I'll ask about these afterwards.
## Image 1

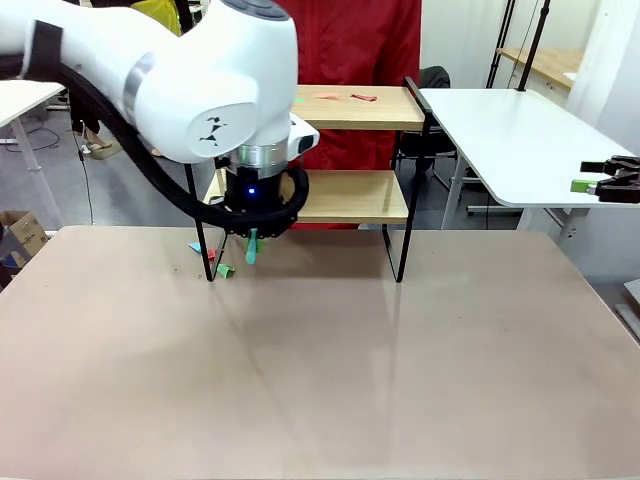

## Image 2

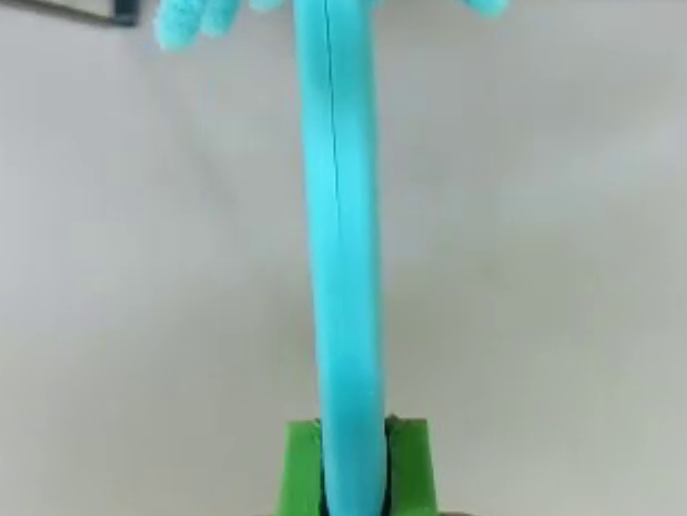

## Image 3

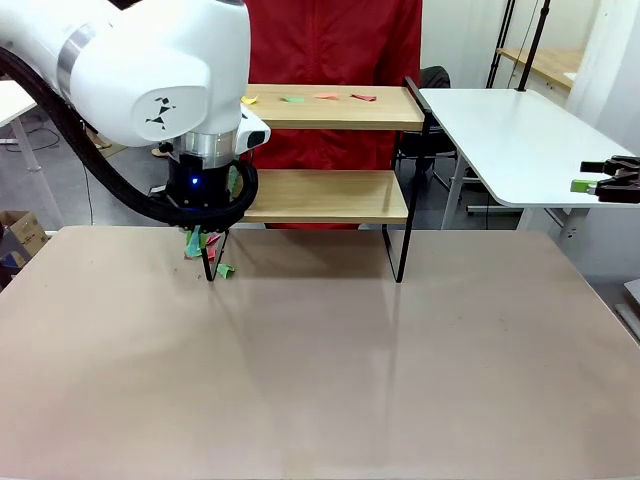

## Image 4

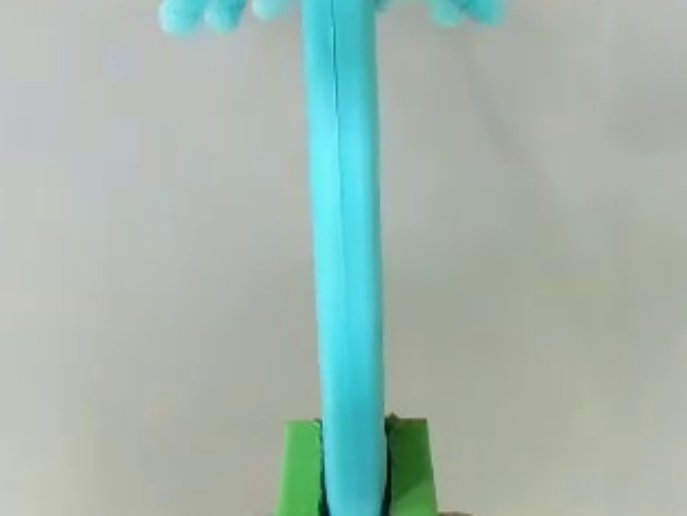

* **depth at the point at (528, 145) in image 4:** 319 millimeters
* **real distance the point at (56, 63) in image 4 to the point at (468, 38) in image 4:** 196 millimeters
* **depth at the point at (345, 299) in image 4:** 120 millimeters
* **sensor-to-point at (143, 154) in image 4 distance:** 364 millimeters
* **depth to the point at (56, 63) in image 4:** 367 millimeters
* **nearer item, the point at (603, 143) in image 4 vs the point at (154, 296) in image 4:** The point at (603, 143) in image 4
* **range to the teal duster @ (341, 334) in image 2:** 122 millimeters
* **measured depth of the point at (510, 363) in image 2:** 321 millimeters
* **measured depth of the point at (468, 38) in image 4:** 317 millimeters
